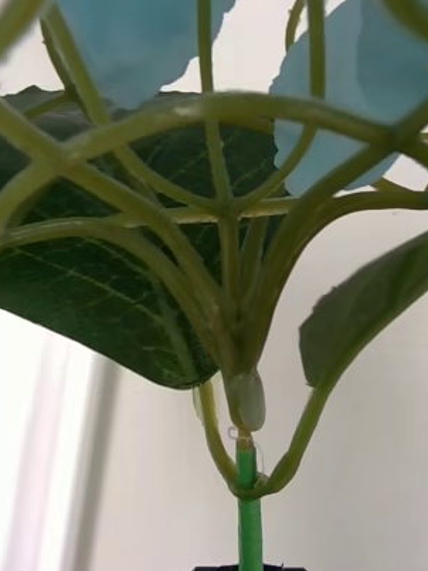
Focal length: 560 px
Input: depth from camera for the spot at (410, 376)
I need it in cm.
Output: 36.5 centimeters.
Input: Need depth of the spot at (16, 445) from the camera. I need it in cm.
Output: 32.1 centimeters.
Input: I'd like the distance from the camera to the spot at (352, 554). I need it in cm.
Output: 35.4 centimeters.
